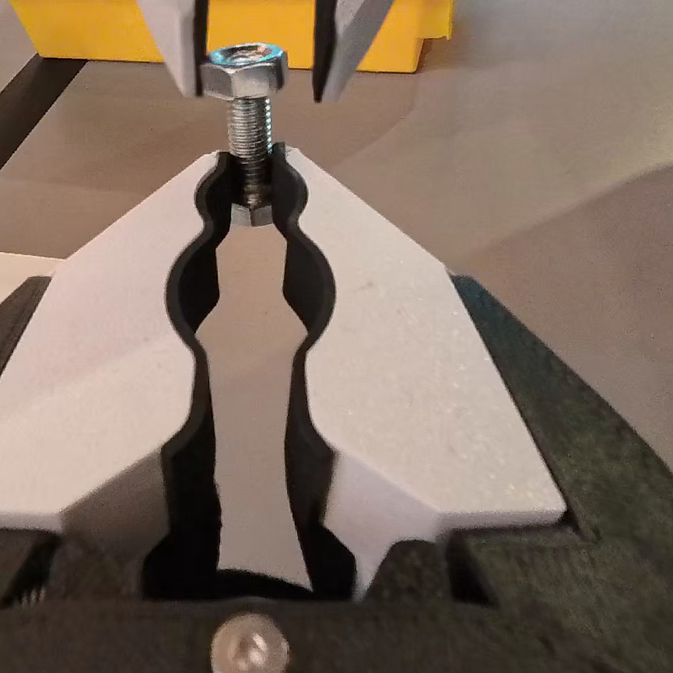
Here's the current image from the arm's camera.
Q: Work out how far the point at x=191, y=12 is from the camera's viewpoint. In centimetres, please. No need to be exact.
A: Around 11 cm
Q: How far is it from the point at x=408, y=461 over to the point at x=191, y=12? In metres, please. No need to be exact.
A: Around 0.09 m
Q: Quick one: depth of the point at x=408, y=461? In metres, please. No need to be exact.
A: Around 0.07 m
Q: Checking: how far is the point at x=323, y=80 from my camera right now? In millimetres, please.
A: Around 128 mm
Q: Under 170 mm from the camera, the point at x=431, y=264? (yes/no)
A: Yes
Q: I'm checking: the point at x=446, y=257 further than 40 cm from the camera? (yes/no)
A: No
